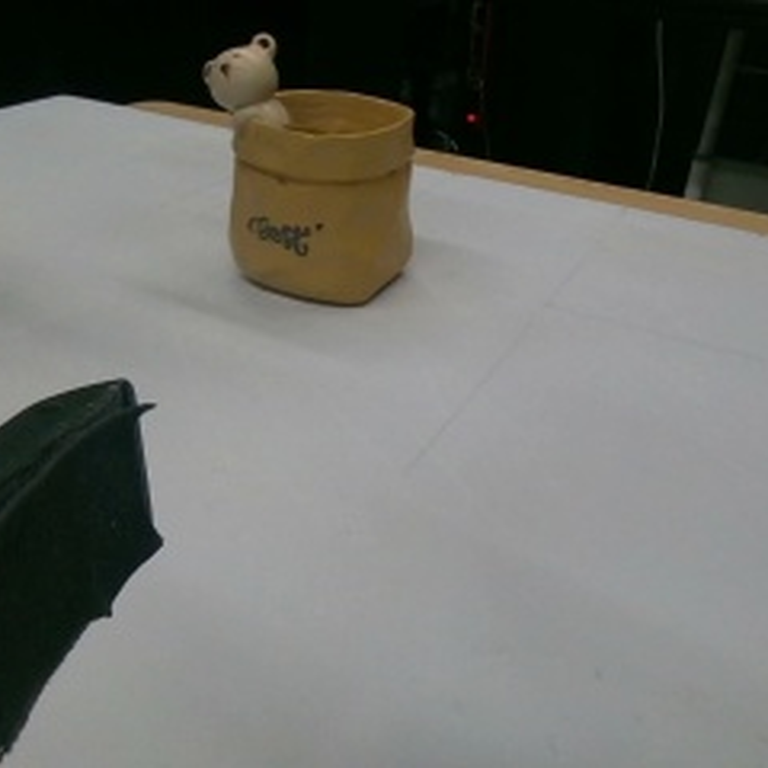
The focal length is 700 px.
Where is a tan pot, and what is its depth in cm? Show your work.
Location: (321, 238)
Edges: (235, 196), (408, 196)
Span in pixels = 408 - 235 = 173 px
Physical span ~ 7.5 cm
Distance = focal length * physical span / span in pixels = 700 * 7.5 / 173 = 30.3 cm
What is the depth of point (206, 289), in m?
0.324
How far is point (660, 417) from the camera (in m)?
0.253
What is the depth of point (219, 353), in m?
0.280
